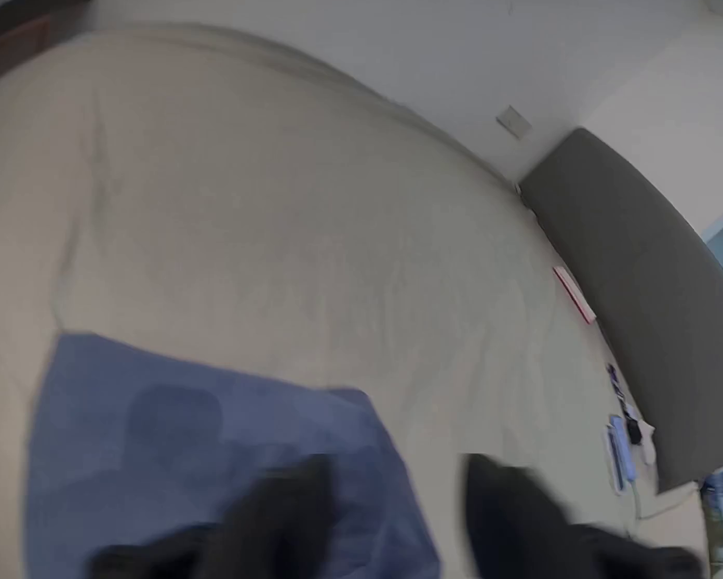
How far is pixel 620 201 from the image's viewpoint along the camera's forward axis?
0.92m

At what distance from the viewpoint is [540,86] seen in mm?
1062

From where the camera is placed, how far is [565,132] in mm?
1233

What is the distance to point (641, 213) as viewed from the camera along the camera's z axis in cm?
82.6

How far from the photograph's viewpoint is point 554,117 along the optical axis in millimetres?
1180

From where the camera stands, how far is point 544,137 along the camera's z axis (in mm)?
1276

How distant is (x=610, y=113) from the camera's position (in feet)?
3.41
